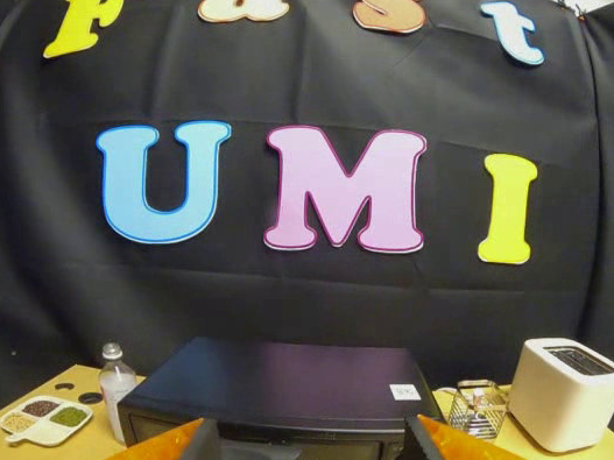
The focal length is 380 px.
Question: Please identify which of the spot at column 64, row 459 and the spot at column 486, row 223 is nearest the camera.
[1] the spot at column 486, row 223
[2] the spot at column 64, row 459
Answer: 2

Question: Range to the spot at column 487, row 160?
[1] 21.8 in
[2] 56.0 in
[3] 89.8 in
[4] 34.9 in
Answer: 4

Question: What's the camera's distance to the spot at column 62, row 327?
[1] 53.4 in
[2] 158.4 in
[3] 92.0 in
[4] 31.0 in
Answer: 4

